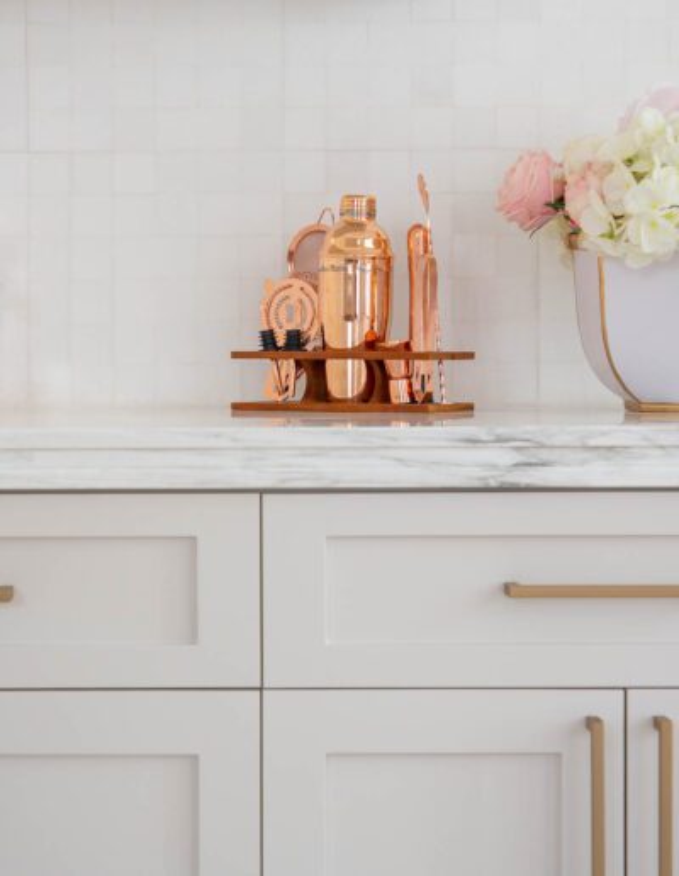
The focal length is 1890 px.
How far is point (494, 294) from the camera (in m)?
2.29
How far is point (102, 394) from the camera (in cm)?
229.0
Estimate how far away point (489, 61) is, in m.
2.28
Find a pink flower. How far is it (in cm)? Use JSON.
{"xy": [530, 190], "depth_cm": 211.6}
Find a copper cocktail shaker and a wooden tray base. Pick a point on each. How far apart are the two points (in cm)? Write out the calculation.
Copper cocktail shaker: at (353, 291), depth ~ 214.8 cm
Wooden tray base: at (372, 384), depth ~ 214.7 cm
Offset across the image ~ 10.8 cm
Depth offset = 214.8 - 214.7 = 0.1 cm
Straight-line distance = sqrt(offset across the image**2 + depth offset**2) = sqrt(10.8**2 + 0.1**2) = 10.8 cm
